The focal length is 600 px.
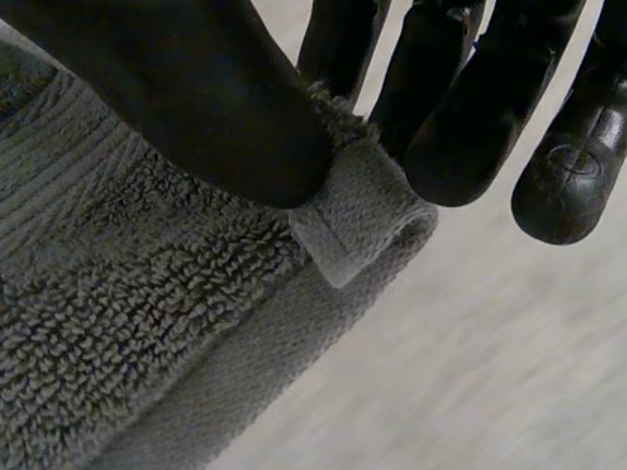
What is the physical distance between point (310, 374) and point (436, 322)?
5.05 inches

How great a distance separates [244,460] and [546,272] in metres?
0.333

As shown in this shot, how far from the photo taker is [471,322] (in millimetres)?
551

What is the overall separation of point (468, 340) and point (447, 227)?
109 millimetres

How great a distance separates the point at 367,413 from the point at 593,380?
218 millimetres

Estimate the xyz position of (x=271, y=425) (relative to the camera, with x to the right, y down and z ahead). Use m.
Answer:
(-0.038, 0.176, 0.549)

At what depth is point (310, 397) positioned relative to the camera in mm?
550

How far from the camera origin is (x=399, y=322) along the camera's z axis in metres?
0.554

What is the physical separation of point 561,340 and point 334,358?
217mm

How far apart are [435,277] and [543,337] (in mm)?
118

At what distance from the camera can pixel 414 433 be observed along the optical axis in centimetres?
54.7

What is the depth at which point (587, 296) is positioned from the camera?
0.544 metres

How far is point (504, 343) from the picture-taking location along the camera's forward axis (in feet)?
1.794

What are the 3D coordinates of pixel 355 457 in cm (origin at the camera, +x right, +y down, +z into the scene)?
(4.0, 20.8, 54.7)

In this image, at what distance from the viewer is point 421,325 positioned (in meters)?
0.554

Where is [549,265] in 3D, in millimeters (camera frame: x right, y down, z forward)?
(227, 29, 550)

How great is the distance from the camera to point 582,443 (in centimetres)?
53.5

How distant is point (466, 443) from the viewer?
0.543 m
